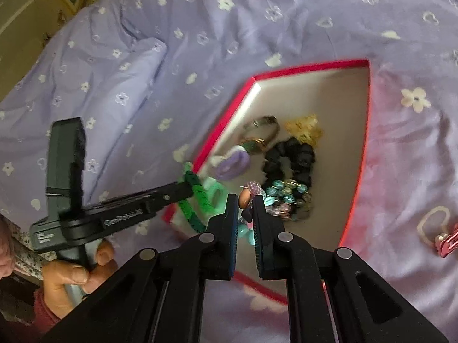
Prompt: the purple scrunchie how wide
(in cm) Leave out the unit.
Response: 2.7

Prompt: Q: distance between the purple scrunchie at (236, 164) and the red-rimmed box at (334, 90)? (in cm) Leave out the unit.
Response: 16.8

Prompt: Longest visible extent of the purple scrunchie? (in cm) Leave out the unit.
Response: 5.3

